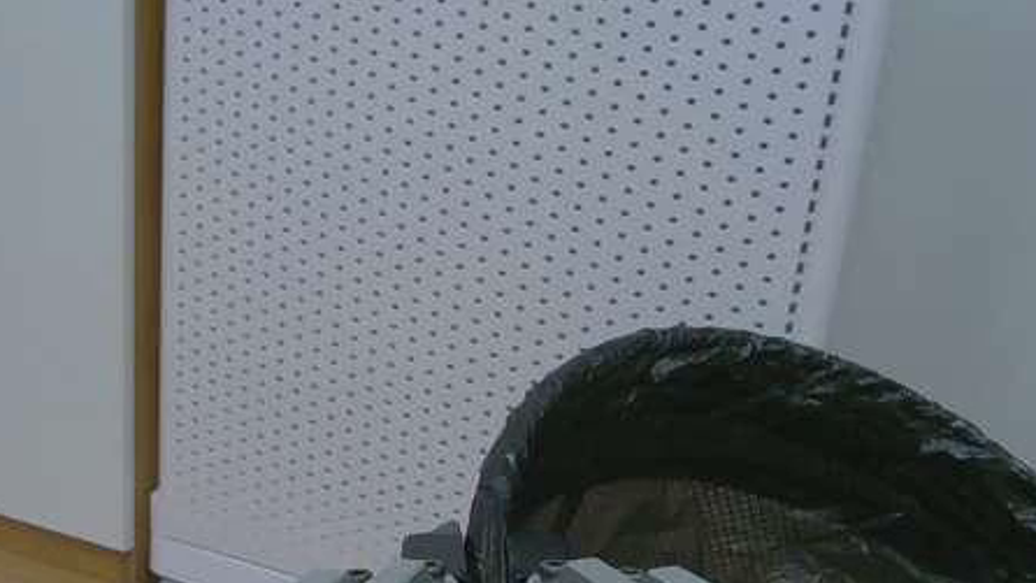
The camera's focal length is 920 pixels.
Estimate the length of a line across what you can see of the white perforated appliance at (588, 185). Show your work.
Actual size ≈ 54.0 cm
Edges: (164, 175), (852, 192)
Apparent size = √((852 - 164)² + (192 - 175)²) = 688 px
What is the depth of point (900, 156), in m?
1.010
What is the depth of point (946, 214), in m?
1.005
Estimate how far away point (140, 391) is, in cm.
84.3
